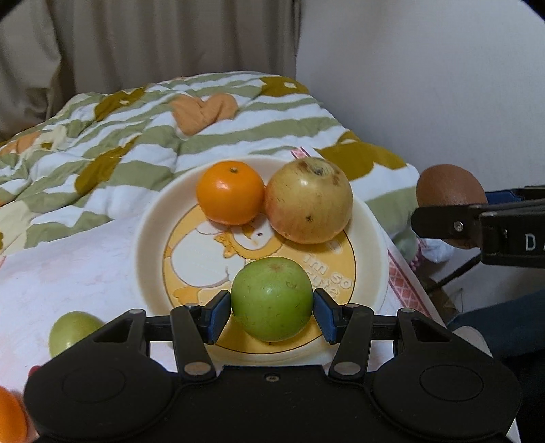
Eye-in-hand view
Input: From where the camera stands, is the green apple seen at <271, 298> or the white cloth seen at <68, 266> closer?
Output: the green apple
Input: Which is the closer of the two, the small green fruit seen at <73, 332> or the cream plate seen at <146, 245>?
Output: the small green fruit
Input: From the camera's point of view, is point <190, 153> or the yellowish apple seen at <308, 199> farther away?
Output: point <190, 153>
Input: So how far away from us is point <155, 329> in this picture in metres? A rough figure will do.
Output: around 0.10 metres
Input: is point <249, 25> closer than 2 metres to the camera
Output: yes
